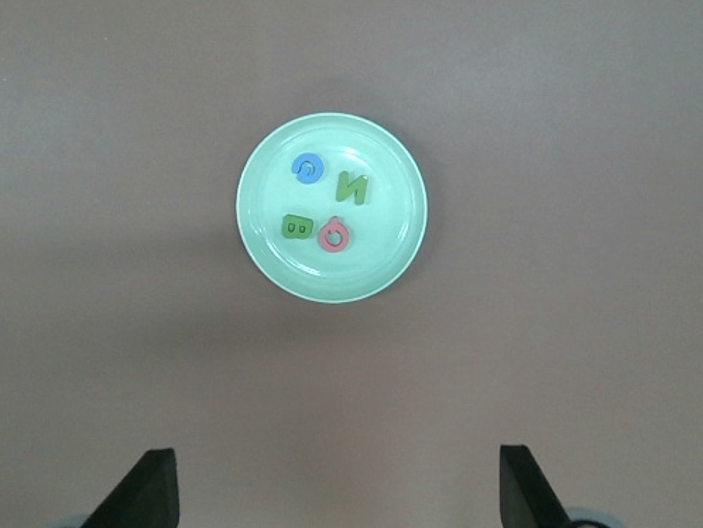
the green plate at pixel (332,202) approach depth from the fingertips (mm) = 434
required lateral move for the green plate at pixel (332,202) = left
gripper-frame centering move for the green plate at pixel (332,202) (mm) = 30 to the left / 69 up
